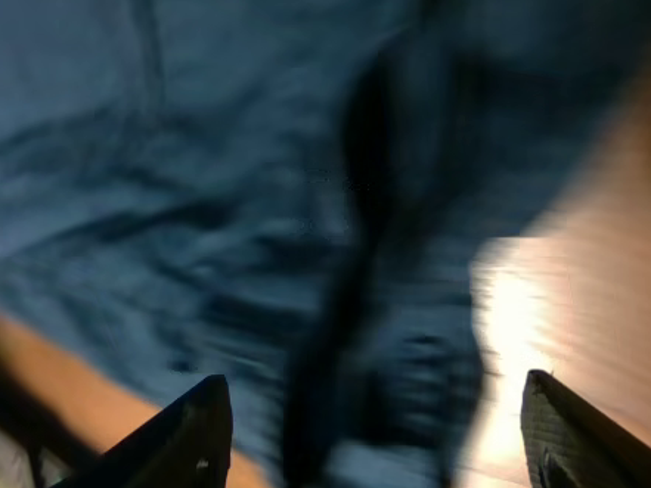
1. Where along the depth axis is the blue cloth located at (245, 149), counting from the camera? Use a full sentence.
Along the camera's viewing axis, the blue cloth located at (245, 149) is 17.9 cm out.
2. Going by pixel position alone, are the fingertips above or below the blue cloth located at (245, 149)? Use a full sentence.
The fingertips appear below the blue cloth located at (245, 149) in the photo.
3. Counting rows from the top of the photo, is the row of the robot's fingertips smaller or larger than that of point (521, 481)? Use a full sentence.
The row number is smaller for the robot's fingertips.
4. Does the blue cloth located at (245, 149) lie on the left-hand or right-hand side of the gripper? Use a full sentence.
In the photo, the blue cloth located at (245, 149) is found to the left of the gripper.
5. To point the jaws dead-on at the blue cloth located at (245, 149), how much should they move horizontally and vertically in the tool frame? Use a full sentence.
To line the gripper up with the blue cloth located at (245, 149) in its own frame, it should move 4.8 cm to the left and 2.6 cm up.
